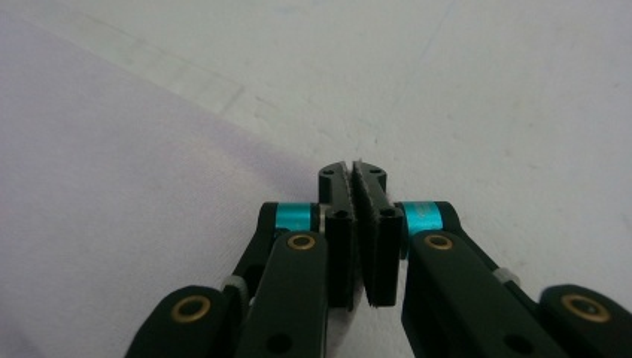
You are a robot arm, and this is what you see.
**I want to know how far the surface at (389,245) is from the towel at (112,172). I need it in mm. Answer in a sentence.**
The distance is about 139 mm.

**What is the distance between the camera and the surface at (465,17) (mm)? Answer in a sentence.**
I'd estimate 193 mm.

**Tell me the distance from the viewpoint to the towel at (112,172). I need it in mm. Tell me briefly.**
154 mm, roughly.

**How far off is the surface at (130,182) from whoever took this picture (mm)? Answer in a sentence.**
I'd estimate 151 mm.

